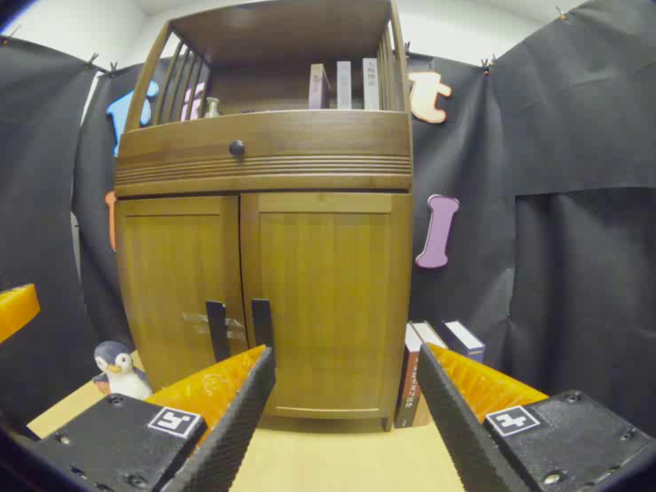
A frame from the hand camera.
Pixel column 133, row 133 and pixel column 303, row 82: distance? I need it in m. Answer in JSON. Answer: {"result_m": 0.632}
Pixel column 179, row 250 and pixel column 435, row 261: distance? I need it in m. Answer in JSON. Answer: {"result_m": 0.879}
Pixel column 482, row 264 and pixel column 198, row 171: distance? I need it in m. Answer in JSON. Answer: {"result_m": 1.049}
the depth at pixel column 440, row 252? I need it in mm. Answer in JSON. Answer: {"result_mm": 1017}
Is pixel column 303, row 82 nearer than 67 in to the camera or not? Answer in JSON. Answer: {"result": true}
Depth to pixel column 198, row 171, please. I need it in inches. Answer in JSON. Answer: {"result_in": 16.9}
